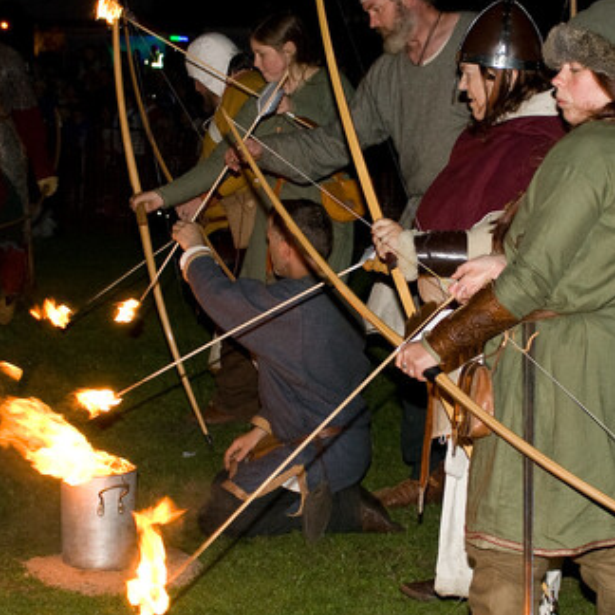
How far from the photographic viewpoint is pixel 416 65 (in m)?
5.39

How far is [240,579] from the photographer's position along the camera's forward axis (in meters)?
5.21

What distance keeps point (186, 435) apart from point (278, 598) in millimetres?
2327

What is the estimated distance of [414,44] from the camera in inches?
212

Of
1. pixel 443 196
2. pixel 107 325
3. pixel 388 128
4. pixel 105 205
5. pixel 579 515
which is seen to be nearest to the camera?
pixel 579 515

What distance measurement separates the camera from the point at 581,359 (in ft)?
12.0

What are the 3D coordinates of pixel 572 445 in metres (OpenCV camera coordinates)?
(0.68, 0.35, 3.68)

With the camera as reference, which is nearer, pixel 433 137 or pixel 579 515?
pixel 579 515

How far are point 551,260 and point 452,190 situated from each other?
1.10 metres

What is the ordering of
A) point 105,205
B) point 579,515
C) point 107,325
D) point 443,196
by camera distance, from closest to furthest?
point 579,515 < point 443,196 < point 107,325 < point 105,205

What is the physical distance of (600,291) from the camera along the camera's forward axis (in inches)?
142

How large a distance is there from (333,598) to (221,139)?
2635 millimetres

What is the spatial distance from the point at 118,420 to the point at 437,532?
90.3 inches

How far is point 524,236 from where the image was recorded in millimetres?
3641

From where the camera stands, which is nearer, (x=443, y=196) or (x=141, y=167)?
(x=443, y=196)

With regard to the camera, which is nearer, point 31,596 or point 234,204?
point 31,596

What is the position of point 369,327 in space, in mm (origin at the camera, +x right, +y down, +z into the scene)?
(242, 78, 5664)

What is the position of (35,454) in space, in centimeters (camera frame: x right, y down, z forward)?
(-96, 52, 520)

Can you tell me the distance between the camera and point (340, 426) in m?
5.67

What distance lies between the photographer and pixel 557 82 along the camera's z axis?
12.3 feet

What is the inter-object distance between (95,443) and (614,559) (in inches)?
150

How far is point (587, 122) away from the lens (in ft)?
12.0

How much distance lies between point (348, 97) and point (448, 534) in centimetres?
226
